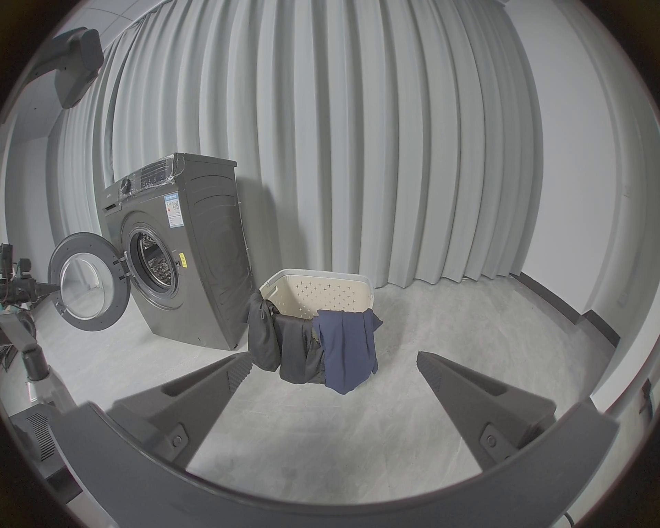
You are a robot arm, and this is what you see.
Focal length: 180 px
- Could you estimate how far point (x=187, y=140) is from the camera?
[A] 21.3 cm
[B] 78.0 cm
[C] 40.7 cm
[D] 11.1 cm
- [B] 78.0 cm
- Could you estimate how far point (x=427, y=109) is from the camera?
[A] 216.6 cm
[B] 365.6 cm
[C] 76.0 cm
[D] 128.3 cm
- [C] 76.0 cm
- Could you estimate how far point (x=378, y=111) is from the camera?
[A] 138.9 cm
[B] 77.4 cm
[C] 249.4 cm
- [B] 77.4 cm
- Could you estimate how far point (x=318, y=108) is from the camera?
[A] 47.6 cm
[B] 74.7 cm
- [B] 74.7 cm
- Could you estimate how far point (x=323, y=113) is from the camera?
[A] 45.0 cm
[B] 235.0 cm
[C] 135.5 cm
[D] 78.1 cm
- [D] 78.1 cm
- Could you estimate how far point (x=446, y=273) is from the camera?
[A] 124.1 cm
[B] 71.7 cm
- [A] 124.1 cm
